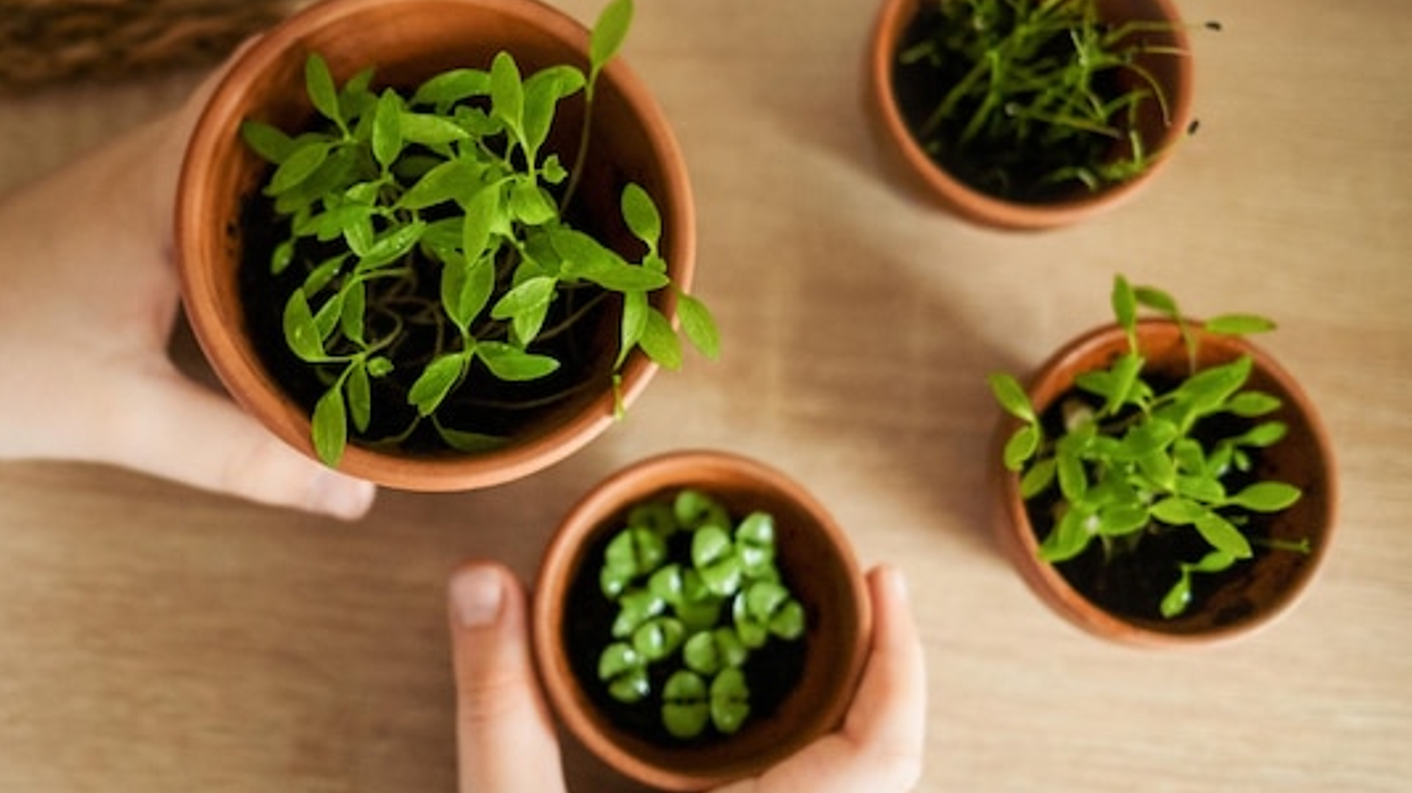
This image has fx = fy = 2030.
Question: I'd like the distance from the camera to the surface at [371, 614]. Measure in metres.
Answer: 0.456 metres.

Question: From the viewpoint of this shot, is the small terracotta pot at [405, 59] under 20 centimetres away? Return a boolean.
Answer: False

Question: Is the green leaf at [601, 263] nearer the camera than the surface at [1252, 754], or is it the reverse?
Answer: The green leaf at [601, 263].

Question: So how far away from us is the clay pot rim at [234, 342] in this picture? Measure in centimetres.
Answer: 35.6 centimetres.

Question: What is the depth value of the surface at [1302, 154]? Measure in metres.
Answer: 0.474 metres.

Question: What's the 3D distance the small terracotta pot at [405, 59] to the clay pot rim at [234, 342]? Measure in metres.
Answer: 0.066 metres.

